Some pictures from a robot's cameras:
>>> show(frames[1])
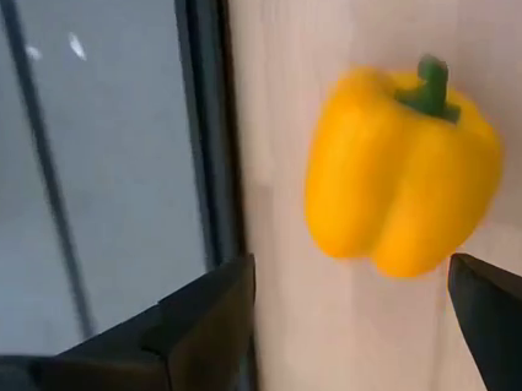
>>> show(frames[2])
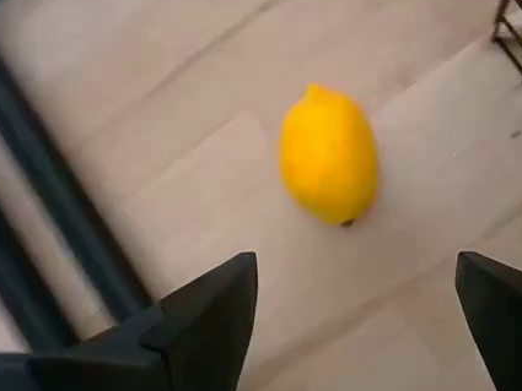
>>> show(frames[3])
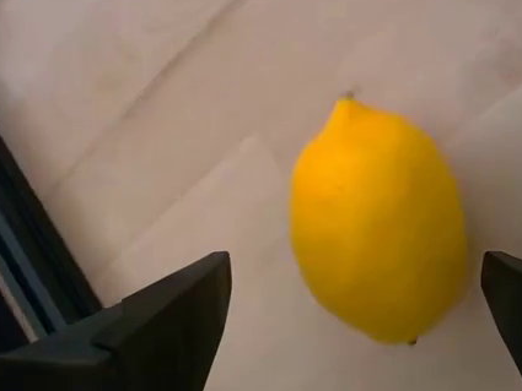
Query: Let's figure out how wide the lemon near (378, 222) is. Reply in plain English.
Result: For the lemon near (378, 222), the width is 2.2 inches.
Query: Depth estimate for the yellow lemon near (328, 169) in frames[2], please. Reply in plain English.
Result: The z-distance from the camera to the yellow lemon near (328, 169) in frames[2] is 7.3 inches.
